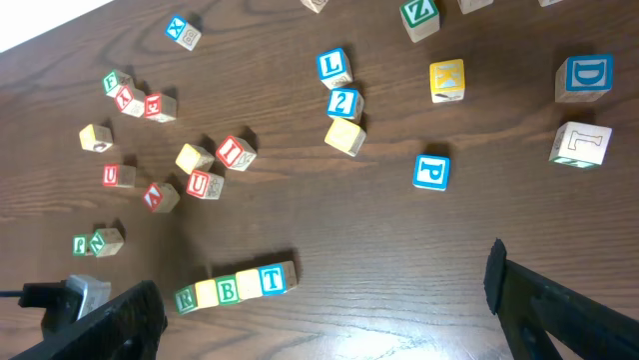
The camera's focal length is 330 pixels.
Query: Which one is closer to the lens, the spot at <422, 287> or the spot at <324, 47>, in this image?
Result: spot at <422, 287>
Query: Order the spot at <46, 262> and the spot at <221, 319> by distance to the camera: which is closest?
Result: spot at <221, 319>
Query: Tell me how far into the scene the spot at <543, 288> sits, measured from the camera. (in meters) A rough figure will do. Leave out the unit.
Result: 0.07
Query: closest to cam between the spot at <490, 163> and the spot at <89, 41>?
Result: spot at <490, 163>
